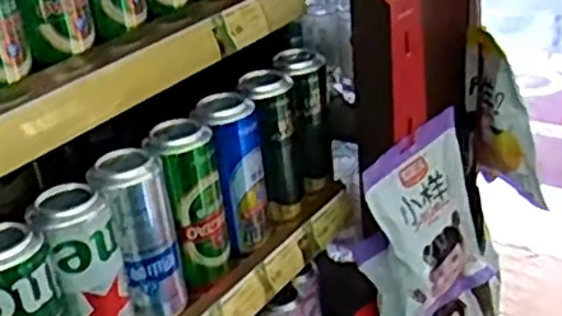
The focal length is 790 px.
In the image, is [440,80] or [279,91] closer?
[279,91]

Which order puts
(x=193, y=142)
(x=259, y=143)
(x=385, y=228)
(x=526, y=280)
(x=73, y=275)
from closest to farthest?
(x=73, y=275), (x=193, y=142), (x=259, y=143), (x=385, y=228), (x=526, y=280)

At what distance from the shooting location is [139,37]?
2.322 feet

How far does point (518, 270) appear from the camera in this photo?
2.36 meters

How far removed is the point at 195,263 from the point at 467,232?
0.37 metres

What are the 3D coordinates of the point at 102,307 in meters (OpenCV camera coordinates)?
(-0.146, 0.123, 0.653)

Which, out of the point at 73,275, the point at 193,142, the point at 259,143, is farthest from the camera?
the point at 259,143

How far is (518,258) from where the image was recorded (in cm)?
244.6

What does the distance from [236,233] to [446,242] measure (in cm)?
27.7

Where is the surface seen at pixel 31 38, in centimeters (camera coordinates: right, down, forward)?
(-19.1, -9.1, 60.9)

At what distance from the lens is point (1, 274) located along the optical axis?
0.57 metres

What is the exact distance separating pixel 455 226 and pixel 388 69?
221 millimetres

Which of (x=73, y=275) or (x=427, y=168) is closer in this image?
(x=73, y=275)

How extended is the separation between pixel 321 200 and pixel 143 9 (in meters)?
0.33

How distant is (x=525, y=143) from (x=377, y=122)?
0.675ft

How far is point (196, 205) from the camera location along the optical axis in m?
0.74

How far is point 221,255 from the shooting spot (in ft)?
2.52

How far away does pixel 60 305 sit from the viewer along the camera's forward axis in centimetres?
62.8

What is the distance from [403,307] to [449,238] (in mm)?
99

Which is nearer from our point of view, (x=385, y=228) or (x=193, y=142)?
(x=193, y=142)

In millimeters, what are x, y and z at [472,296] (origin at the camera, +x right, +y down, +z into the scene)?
(241, 174, 993)

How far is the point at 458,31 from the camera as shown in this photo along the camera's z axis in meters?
1.02

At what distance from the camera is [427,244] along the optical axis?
2.981 feet
